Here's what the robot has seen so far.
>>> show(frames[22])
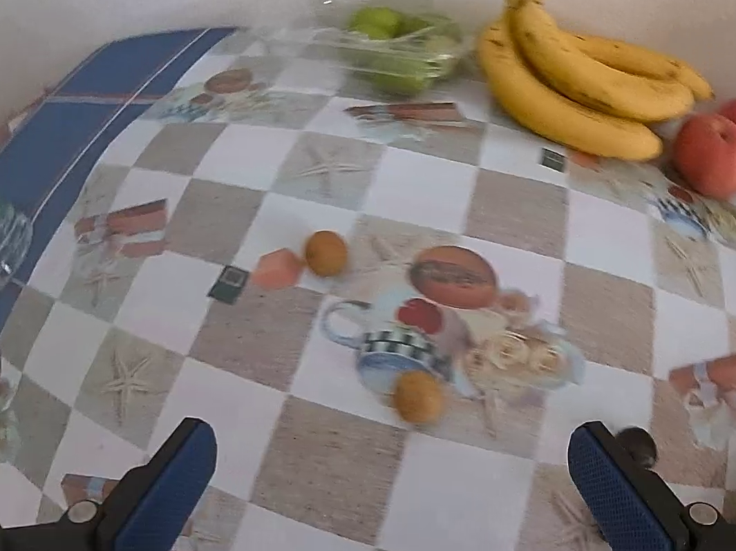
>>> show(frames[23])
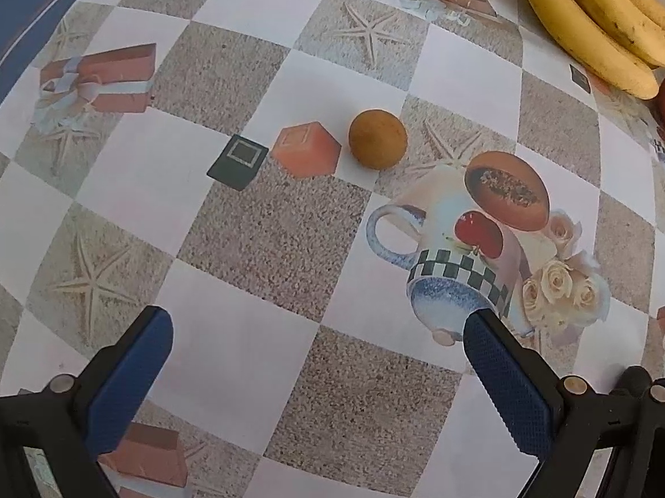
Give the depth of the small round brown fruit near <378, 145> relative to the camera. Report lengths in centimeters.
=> 14.1 centimeters
